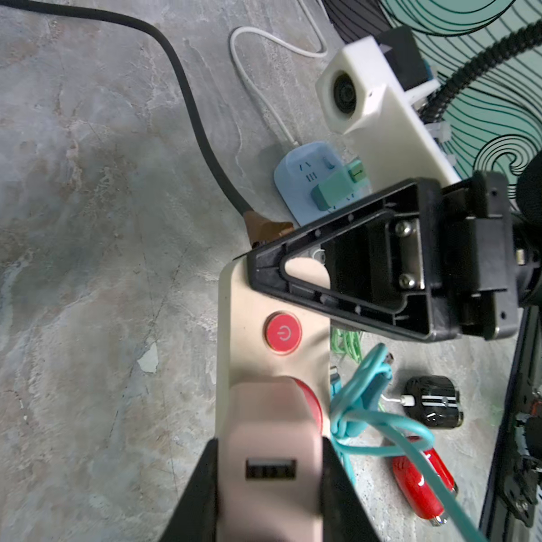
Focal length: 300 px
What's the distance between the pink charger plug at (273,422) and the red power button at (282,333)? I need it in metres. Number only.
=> 0.048
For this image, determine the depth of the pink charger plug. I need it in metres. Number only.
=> 0.077
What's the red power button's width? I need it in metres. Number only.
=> 0.016
